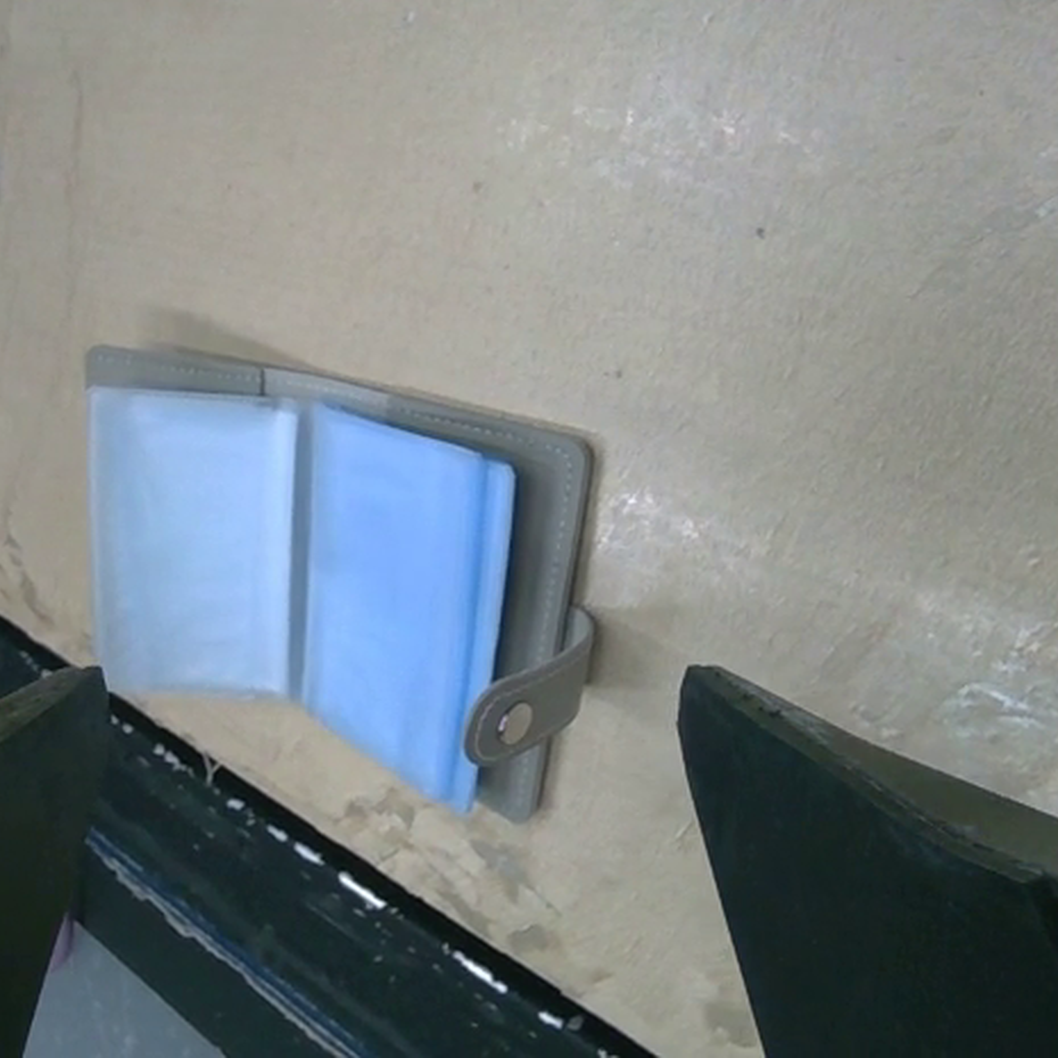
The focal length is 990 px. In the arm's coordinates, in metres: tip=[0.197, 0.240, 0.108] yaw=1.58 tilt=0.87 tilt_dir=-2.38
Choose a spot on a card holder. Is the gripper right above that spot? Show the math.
Card holder: at (433, 522)
Spot straight below the gripper: (668, 564)
Gap right in the picture ≈ -0.055 m
Gap up in the picture ≈ 0.006 m
Picture right, in the arm's axes = (cos(yaw), sin(yaw)) = (cos(1.58), sin(1.58)) = (-0.009, 1.000)
Picture up, in the arm's axes = (-sin(yaw), cos(yaw)) = (-1.000, -0.009)
Move = gap right × picture right + gap up × picture up = -0.055 × (-0.009, 1.000) + 0.006 × (-1.000, -0.009) = (-0.006, -0.055) m
Goal = tip + move = (0.197, 0.240) + (-0.006, -0.055) = (0.191, 0.185) m
Length of the move = √((-0.006)² + (-0.055)²) = 0.055 m
Lined up (within 0.02 m)? 0.055 ≥ 0.02, so no
